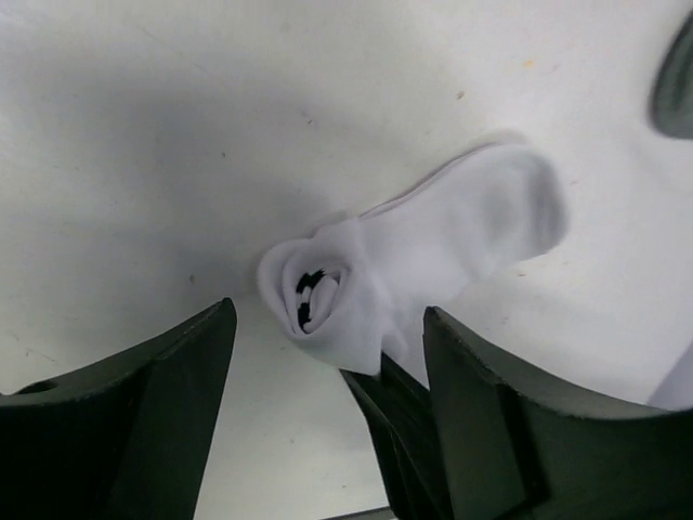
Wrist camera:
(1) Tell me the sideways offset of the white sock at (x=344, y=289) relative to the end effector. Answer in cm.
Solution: Right 0.5 cm.
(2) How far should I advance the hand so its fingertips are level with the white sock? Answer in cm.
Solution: 3.4 cm.
